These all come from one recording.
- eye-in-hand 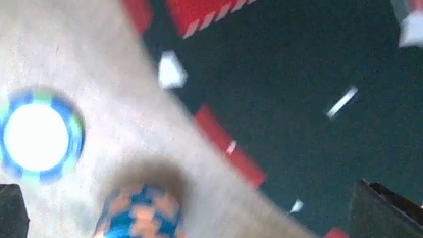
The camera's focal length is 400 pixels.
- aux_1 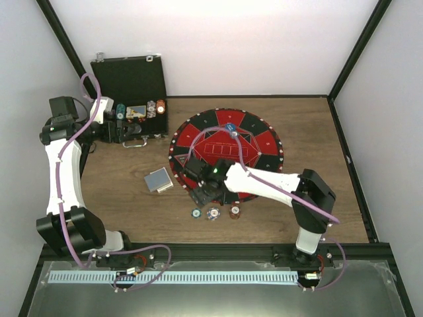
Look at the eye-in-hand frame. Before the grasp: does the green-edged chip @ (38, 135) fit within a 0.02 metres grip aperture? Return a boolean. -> false
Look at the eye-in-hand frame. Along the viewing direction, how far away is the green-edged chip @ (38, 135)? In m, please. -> It's about 0.173 metres away.
